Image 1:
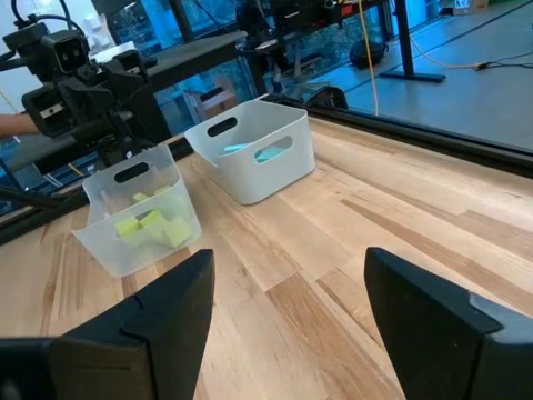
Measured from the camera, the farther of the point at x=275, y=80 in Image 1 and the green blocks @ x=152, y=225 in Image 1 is the point at x=275, y=80 in Image 1.
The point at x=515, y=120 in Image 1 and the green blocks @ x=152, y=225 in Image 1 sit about 2389 mm from each other.
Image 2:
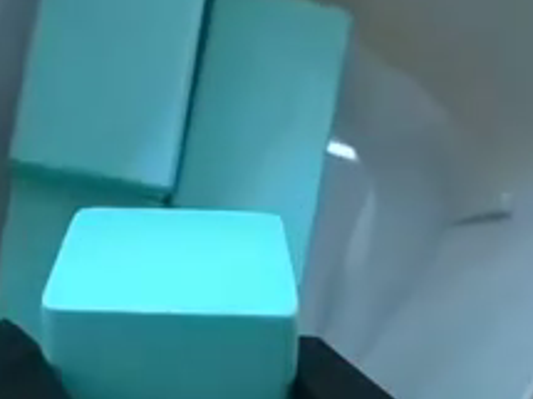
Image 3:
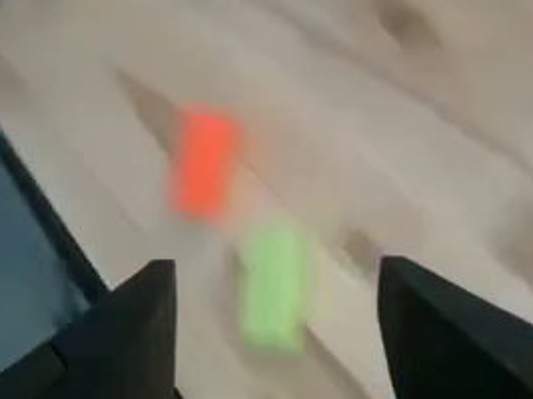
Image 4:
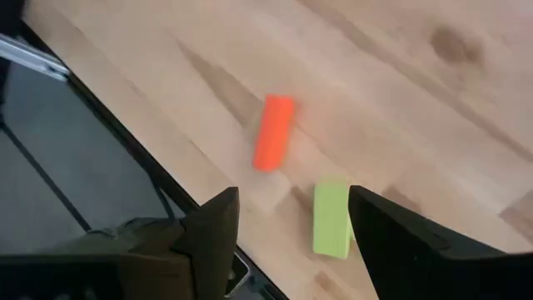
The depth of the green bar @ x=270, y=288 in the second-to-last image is 351 mm.
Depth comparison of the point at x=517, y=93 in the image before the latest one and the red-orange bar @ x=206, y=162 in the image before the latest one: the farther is the red-orange bar @ x=206, y=162 in the image before the latest one.
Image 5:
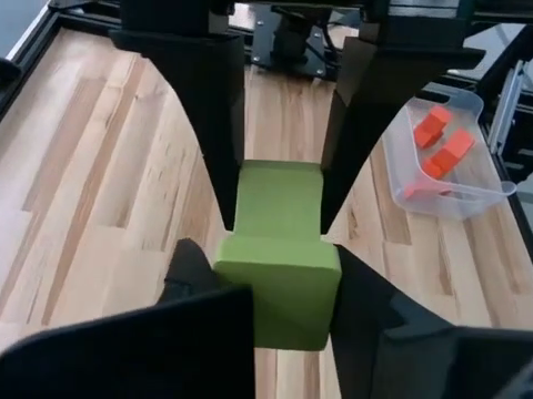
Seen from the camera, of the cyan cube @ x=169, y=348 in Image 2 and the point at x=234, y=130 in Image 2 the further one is the point at x=234, y=130 in Image 2.
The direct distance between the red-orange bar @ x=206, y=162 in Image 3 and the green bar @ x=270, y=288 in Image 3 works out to 87 mm.
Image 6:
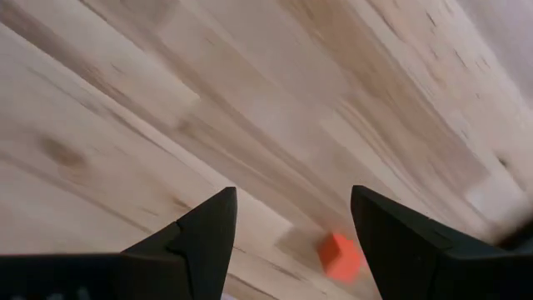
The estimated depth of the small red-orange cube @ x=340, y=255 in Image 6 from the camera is 250 mm.
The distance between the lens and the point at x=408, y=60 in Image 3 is 326 mm.
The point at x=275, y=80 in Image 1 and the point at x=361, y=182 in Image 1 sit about 3127 mm from each other.
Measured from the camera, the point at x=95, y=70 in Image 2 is 142 mm away.
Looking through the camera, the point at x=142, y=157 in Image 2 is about 142 mm away.
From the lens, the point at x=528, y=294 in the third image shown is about 280 mm away.
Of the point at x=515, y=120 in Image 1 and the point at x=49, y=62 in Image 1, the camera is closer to the point at x=49, y=62 in Image 1.
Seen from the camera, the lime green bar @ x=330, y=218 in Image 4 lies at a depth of 221 mm.
